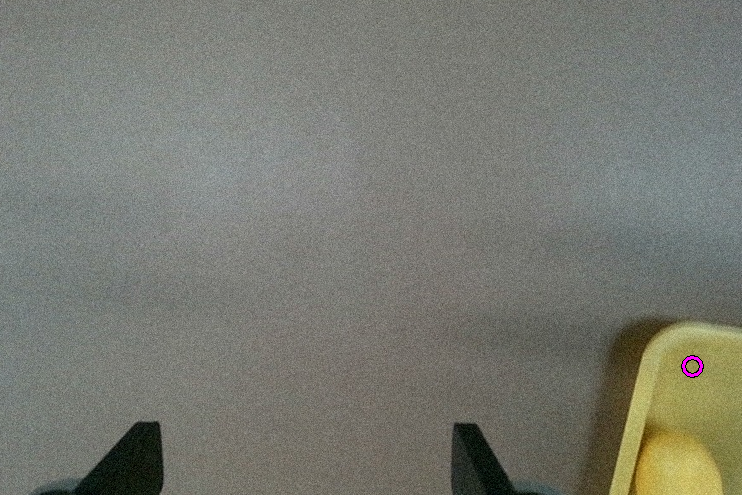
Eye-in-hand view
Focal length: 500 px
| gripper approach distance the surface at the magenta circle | 25cm. |
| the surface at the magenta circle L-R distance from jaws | Right: 31cm. |
